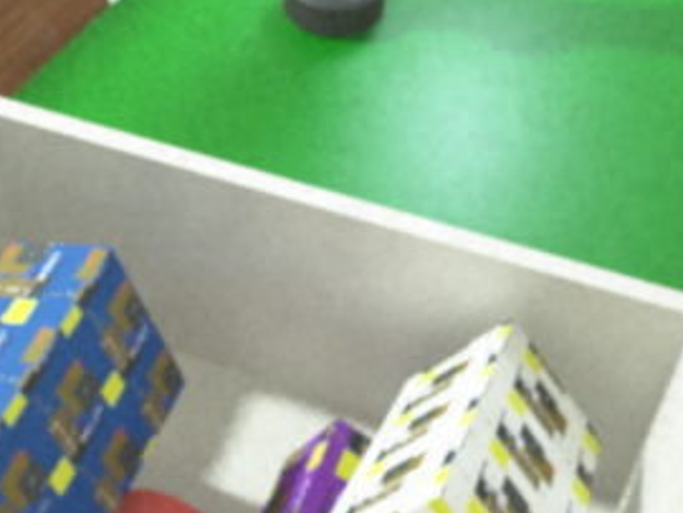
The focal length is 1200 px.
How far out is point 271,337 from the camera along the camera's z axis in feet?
2.283

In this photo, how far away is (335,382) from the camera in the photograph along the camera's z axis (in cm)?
70.8

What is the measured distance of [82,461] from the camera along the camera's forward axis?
1.810 ft

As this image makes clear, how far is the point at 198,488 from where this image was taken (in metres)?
0.682

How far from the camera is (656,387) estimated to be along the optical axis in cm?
61.4

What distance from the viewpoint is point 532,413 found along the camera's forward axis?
554 millimetres

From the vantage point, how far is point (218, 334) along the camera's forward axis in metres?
0.713
